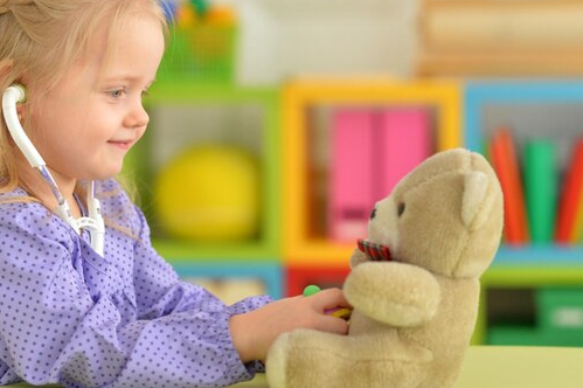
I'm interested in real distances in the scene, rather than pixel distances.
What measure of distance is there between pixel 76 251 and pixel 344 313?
0.26m

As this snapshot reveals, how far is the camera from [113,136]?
39.1 inches

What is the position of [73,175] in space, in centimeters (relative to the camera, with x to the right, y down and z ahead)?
(-22, -2, 104)

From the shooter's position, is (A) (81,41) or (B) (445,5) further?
(B) (445,5)

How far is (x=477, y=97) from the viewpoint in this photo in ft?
8.24

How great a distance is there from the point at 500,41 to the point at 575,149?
0.33 metres

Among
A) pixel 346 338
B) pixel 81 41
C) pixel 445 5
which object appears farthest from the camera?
pixel 445 5

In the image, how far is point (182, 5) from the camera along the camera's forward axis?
2603mm

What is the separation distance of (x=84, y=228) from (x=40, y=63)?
167 mm

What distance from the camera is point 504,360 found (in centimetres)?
94

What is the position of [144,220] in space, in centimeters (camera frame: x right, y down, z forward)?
(-17, 3, 121)

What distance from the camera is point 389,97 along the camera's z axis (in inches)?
98.9

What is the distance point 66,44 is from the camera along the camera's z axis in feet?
3.14

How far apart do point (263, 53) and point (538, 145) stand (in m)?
0.79

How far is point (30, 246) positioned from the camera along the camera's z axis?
88 centimetres

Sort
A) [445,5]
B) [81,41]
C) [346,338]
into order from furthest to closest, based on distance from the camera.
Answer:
[445,5], [81,41], [346,338]

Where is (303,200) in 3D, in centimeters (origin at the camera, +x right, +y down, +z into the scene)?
(3, 2, 259)

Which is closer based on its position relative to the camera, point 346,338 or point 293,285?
point 346,338

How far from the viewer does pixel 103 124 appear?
3.19 feet

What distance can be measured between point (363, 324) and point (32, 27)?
1.41 ft

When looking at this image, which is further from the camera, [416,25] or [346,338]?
[416,25]

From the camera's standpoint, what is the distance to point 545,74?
8.38ft

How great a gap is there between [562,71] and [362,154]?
0.52 m
